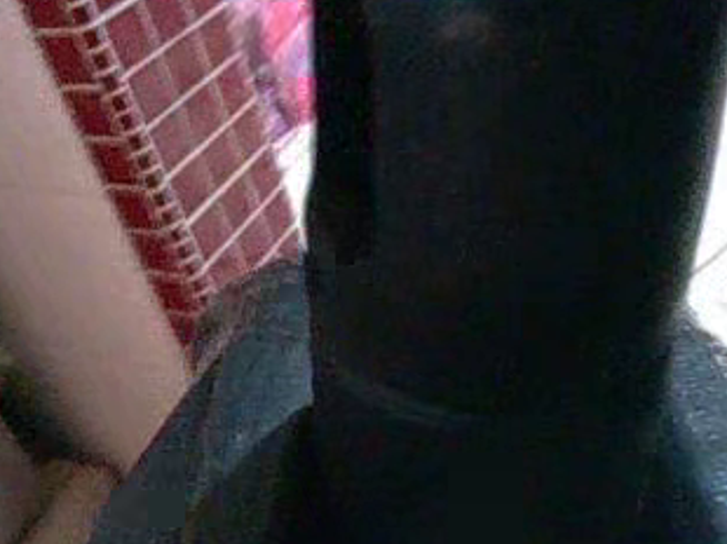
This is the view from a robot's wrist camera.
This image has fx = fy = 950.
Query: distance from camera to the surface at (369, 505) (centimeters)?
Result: About 6.3 centimeters.
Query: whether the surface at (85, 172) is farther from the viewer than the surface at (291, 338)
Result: Yes.
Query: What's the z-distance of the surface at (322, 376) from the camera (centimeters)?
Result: About 6.3 centimeters.
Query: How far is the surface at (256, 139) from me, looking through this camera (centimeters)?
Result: About 95.2 centimeters.
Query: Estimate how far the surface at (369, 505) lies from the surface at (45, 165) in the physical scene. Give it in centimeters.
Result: About 91.9 centimeters.
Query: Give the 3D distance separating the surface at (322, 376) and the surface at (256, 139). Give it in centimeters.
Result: About 90.7 centimeters.
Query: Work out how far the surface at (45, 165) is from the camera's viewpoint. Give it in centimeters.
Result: About 92.0 centimeters.
